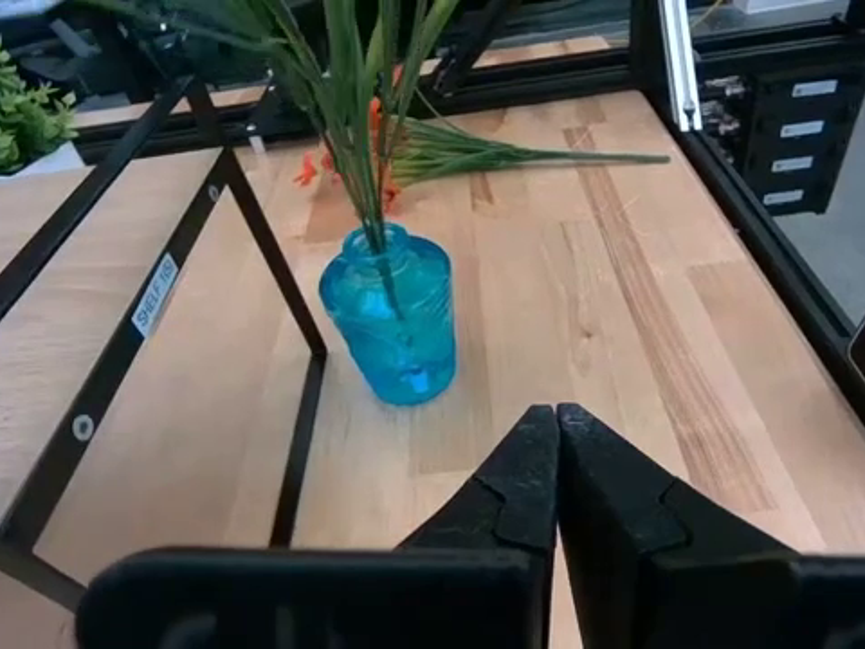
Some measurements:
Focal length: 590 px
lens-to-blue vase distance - 0.295 m
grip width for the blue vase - 0.062 m
